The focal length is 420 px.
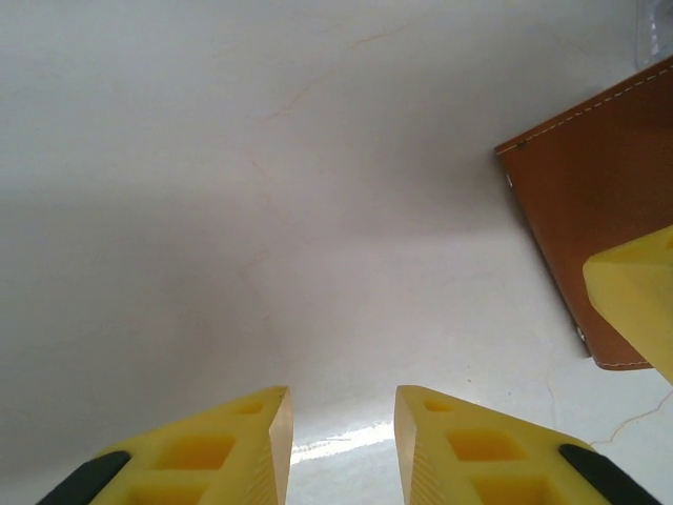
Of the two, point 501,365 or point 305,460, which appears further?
point 501,365

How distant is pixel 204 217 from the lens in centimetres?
14.2

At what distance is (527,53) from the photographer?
0.620 feet

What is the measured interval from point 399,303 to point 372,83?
8.8cm

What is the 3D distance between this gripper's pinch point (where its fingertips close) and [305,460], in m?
0.066

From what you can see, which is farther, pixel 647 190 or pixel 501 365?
pixel 501 365

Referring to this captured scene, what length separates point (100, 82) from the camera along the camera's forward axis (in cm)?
13.6

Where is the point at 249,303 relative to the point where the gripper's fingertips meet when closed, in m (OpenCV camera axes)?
(-0.032, -0.017, 0.051)

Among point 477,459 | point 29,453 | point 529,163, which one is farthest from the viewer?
point 529,163

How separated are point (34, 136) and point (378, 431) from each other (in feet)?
0.505

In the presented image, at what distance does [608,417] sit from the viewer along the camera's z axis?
0.185 meters

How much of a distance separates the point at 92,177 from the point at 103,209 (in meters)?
0.011

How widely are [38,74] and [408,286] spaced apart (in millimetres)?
146

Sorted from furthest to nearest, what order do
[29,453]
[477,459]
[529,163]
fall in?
[529,163] > [29,453] > [477,459]

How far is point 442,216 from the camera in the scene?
0.554ft

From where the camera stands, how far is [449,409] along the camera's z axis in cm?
7.7

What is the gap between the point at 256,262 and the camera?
14.6 centimetres

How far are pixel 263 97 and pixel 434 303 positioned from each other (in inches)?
4.03

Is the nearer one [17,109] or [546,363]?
[17,109]

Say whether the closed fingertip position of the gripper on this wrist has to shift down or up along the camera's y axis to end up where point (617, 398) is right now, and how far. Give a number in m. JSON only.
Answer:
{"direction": "down", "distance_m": 0.032}

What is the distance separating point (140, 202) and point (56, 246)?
28 mm

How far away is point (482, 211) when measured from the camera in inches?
6.87

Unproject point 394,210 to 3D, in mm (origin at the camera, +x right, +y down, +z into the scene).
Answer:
(23, -16, 163)

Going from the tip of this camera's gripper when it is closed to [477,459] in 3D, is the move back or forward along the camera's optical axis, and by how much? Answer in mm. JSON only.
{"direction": "back", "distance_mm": 23}

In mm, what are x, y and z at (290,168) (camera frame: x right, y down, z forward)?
(-17, -31, 152)

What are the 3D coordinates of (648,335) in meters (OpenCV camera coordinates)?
(0.067, 0.018, 0.088)

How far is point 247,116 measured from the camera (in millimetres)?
149
